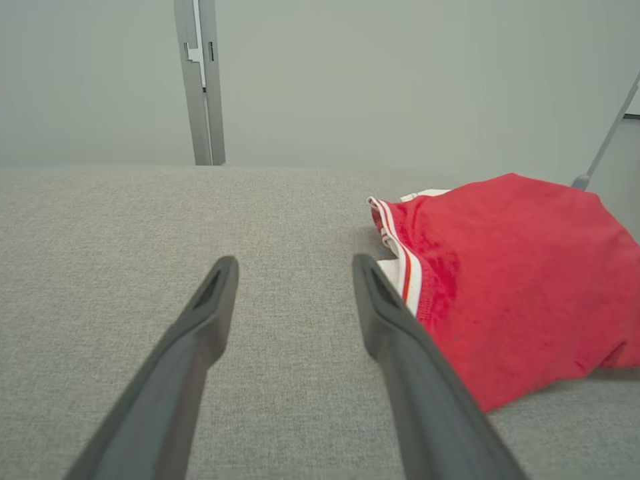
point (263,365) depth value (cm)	21
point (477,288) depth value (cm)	23
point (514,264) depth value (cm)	24
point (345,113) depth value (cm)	76
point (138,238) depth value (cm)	28
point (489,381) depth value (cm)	20
